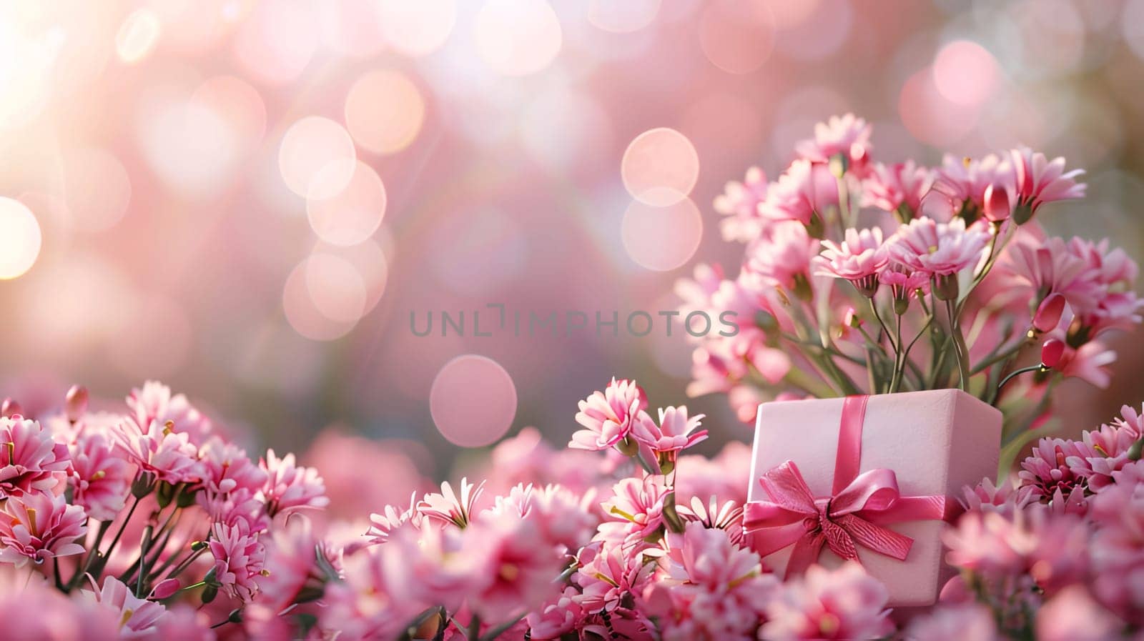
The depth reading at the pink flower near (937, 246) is 439 millimeters.
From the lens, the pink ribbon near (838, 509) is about 437 millimeters away.
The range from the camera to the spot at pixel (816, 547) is 443 millimeters.
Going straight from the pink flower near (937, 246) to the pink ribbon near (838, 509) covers 105 millimeters.
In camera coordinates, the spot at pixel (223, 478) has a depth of 474 millimeters.
